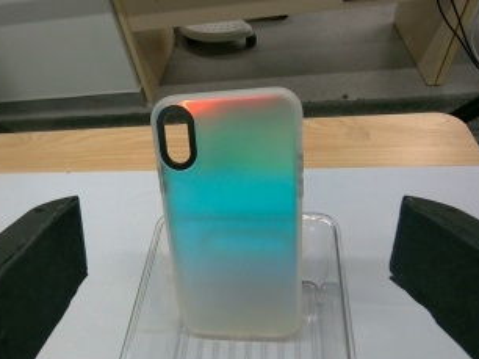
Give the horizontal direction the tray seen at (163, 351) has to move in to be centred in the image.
right
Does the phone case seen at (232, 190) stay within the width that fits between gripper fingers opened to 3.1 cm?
no
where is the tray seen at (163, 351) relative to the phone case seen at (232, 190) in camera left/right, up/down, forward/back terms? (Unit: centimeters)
left by 4.1 cm, down by 10.4 cm, forward by 4.3 cm
